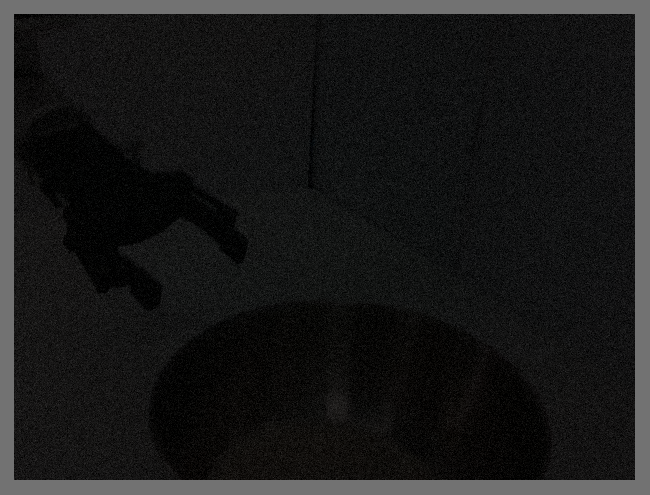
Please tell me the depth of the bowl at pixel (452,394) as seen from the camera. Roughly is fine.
395 millimetres

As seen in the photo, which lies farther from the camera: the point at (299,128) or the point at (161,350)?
the point at (299,128)

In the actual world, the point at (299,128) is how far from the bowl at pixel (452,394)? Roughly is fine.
649 millimetres

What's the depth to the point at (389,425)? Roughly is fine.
417 millimetres

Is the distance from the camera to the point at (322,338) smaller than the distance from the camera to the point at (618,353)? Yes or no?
yes

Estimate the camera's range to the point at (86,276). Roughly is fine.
640 millimetres

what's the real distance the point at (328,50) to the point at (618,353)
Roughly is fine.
593 millimetres

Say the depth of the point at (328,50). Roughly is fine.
887 millimetres

